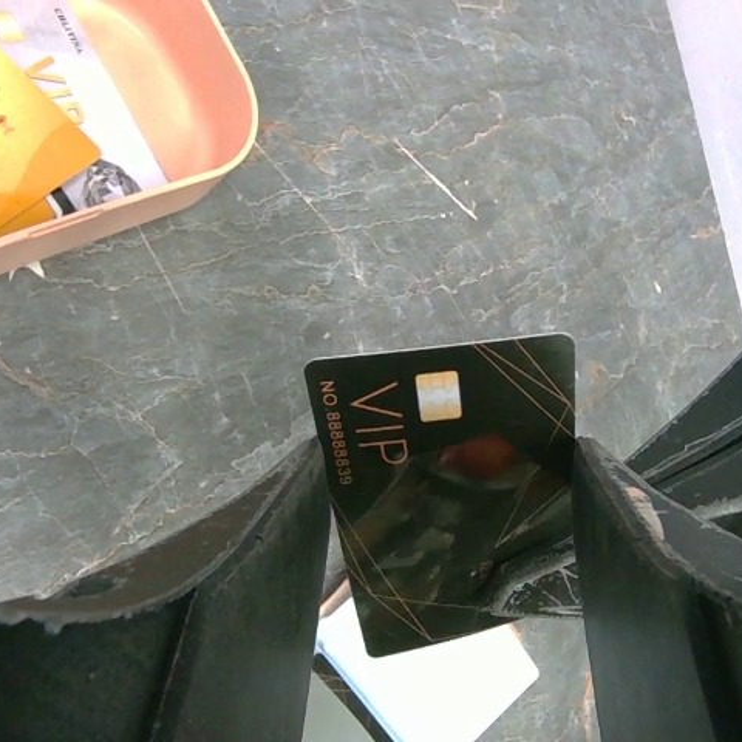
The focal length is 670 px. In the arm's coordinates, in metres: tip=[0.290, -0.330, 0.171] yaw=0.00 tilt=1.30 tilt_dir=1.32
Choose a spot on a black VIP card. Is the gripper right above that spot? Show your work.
Black VIP card: at (442, 421)
Spot straight below the gripper: (451, 456)
Error right in the picture: about -0.012 m
Error up in the picture: about 0.004 m
Picture right, in the arm's axes = (cos(yaw), sin(yaw)) = (cos(0.00), sin(0.00)) = (1.000, 0.000)
Picture up, in the arm's axes = (-sin(yaw), cos(yaw)) = (0.000, 1.000)
Move = error right * picture right + error up * picture up = -0.012 * (1.000, 0.000) + 0.004 * (0.000, 1.000) = (-0.012, 0.004) m
Target = tip + move = (0.290, -0.330) + (-0.012, 0.004) = (0.278, -0.326) m
Length of the move = sqrt((-0.012)^2 + 0.004^2) = 0.013 m
Lined up (within 0.02 m)? 0.013 < 0.02, so yes
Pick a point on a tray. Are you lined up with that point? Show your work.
Tray: at (169, 57)
Spot straight below the gripper: (451, 456)
Error right in the picture: about -0.039 m
Error up in the picture: about 0.187 m
Picture right, in the arm's axes = (cos(yaw), sin(yaw)) = (cos(0.00), sin(0.00)) = (1.000, 0.000)
Picture up, in the arm's axes = (-sin(yaw), cos(yaw)) = (0.000, 1.000)
Move = error right * picture right + error up * picture up = -0.039 * (1.000, 0.000) + 0.187 * (0.000, 1.000) = (-0.039, 0.187) m
Target = tip + move = (0.290, -0.330) + (-0.039, 0.187) = (0.251, -0.143) m
Length of the move = sqrt((-0.039)^2 + 0.187^2) = 0.191 m
Lined up (within 0.02 m)? 0.191 >= 0.02, so no
